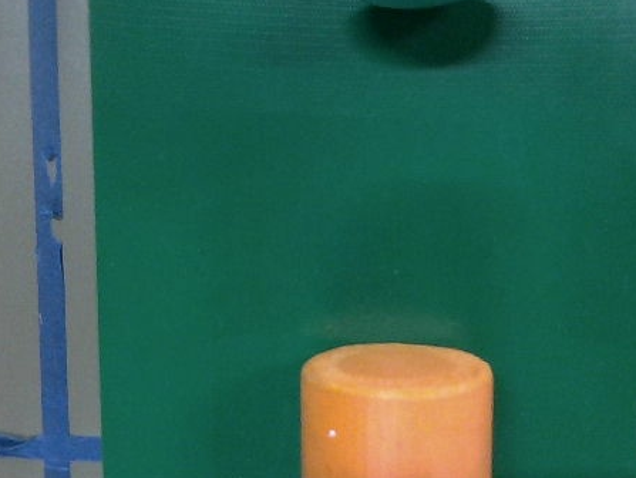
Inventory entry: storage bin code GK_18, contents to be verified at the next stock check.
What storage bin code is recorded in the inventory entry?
The recorded storage bin code is GK_18.
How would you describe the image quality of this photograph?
The image is adequately lit and its main shapes are clear, although the fine detail is somewhat soft.
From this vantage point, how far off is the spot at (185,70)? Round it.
Approximately 17 centimeters
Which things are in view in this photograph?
The photograph shows an orange cylinder, a green sheet or mat, blue tape on a grey surface, and part of a rounded green object at the top edge.
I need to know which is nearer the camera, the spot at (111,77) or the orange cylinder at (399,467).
The orange cylinder at (399,467)
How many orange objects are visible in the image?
There is one orange object visible in the image.
